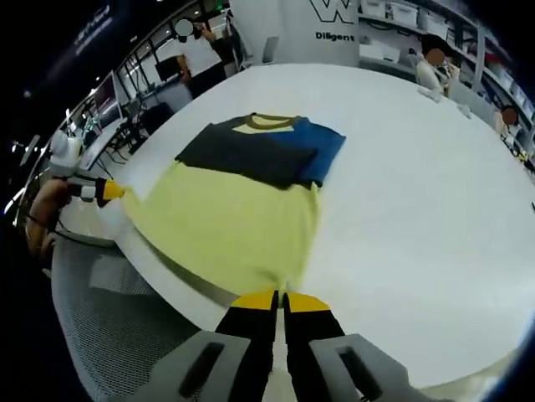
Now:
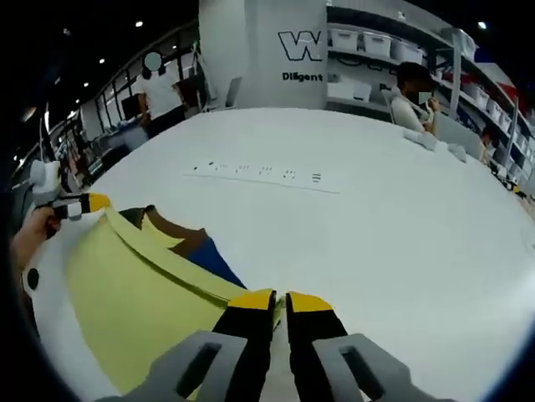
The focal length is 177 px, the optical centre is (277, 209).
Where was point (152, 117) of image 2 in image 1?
[193, 75]
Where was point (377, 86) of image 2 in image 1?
[406, 50]
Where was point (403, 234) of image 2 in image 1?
[402, 128]
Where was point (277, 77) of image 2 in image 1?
[311, 36]
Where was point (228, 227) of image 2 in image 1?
[317, 115]
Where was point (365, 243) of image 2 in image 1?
[382, 126]
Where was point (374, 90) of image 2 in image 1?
[402, 54]
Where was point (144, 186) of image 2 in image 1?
[243, 105]
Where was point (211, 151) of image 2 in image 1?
[286, 88]
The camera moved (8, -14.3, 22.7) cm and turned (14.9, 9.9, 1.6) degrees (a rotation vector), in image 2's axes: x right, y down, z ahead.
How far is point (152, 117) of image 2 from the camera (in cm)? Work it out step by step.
In image 1: (193, 75)
Lens distortion: too large to triangulate
Depth: about 133.0 cm
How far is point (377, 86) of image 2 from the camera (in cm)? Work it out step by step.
In image 1: (406, 50)
Lens distortion: too large to triangulate
Depth: about 157.3 cm
